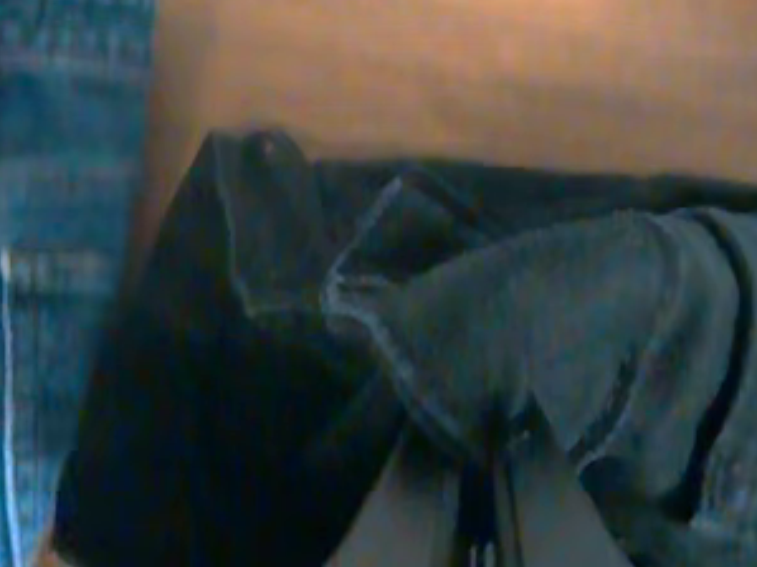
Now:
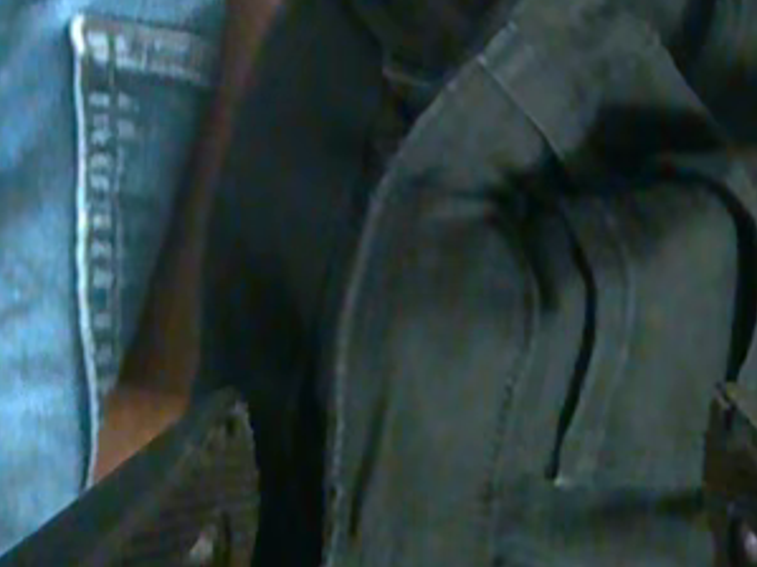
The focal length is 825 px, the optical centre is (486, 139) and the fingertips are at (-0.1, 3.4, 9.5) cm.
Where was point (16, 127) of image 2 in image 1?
out of view
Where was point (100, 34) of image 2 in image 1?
[24, 263]
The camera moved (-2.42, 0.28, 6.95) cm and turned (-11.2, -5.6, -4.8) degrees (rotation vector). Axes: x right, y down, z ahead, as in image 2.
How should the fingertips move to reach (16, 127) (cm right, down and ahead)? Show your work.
In image 1: out of view, so can't triangulate
Depth ≈ 21.5 cm
Right of the camera ≈ -12.4 cm
Down from the camera ≈ -0.3 cm
From the fingertips = (right, down, depth) − fingertips = (-12.4, -0.3, 21.5) − (-0.1, 3.4, 9.5) = (-12.3, -3.7, 12.0) cm
Between the fingers? no
